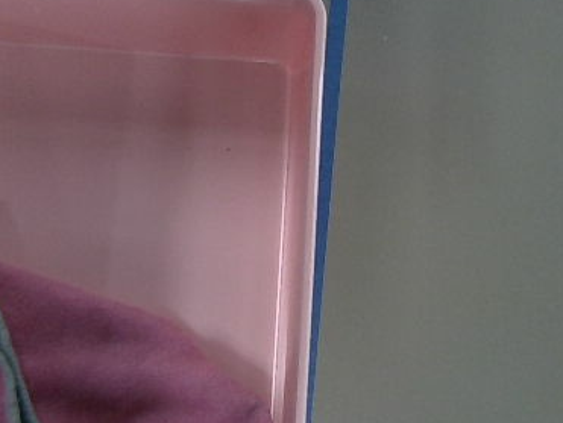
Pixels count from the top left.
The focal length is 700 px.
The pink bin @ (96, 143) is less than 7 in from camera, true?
no
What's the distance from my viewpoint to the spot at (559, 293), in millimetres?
397 mm
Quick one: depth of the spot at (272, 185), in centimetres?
39.4 cm
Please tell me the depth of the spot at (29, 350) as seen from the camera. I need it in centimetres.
38.2 cm
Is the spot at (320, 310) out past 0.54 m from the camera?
no
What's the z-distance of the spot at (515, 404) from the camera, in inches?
15.6 in
